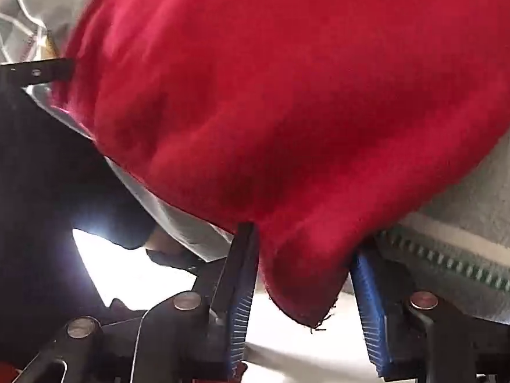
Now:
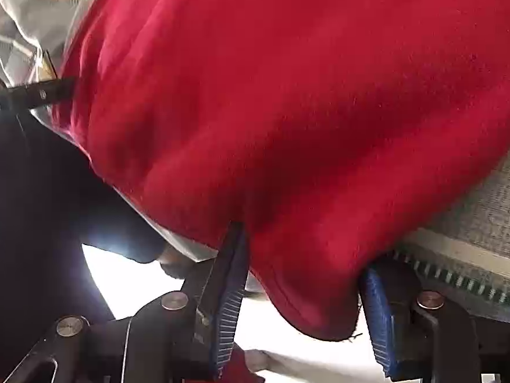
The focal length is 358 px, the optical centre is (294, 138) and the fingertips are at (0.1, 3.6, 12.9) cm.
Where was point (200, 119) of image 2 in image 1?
[210, 104]
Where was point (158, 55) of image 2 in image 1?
[169, 41]
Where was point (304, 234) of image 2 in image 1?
[302, 220]
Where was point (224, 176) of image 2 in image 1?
[231, 159]
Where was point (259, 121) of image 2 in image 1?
[267, 109]
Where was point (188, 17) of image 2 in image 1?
[199, 6]
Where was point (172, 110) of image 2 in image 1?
[181, 94]
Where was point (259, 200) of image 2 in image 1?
[263, 185]
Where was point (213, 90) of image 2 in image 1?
[223, 82]
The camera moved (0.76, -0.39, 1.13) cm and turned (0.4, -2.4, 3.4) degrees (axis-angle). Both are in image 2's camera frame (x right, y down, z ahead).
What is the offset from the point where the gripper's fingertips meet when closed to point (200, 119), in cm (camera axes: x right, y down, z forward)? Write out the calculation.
Same point in image 1: (210, 104)
Lens distortion: small
With the camera's turn undone = (210, 104) rotated by (-0.4, 2.4, -3.4) degrees = (224, 111)
Shift in x = 224 - 200 = 24 px
Pixels from centre = 224 - 294 = -70 px
Depth = (focal length × move right - pixels from centre × move ahead) / shift = (358 × 0.76 - (-70) × 1.13) / 24 = (272.08 - (-79.1)) / 24 = 351.18 / 24 = 14.6 cm
Right of the camera = (x - centre x) × depth / focal length = (200 - 294) × 14.6 / 358 = -3.8 cm
Down from the camera = (y - centre y) × depth / focal length = (119 - 138) × 14.6 / 358 = -0.8 cm
Offset = (right, down, depth) - fingertips = (-3.8, -0.8, 14.6) - (0.1, 3.6, 12.9) = (-3.9, -4.4, 1.7) cm
Is that point where the fingertips would close? no
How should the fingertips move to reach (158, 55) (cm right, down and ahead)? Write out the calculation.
Same point in image 1: (169, 41)
Lens distortion: significant, but it mostly cancels in the depth
With the camera's turn undone = (169, 41) rotated by (-0.4, 2.4, -3.4) degrees = (180, 52)
Shift in x = 180 - 158 = 22 px
Pixels from centre = 180 - 294 = -114 px
Depth = (focal length × move right - pixels from centre × move ahead) / shift = (358 × 0.76 - (-114) × 1.13) / 22 = (272.08 - (-128.82)) / 22 = 400.9 / 22 = 18.2 cm
Right of the camera ≈ -7.4 cm
Down from the camera ≈ -4.5 cm
Offset = (right, down, depth) - fingertips = (-7.4, -4.5, 18.2) - (0.1, 3.6, 12.9) = (-7.5, -8.1, 5.3) cm
Is that point where the fingertips would close? no
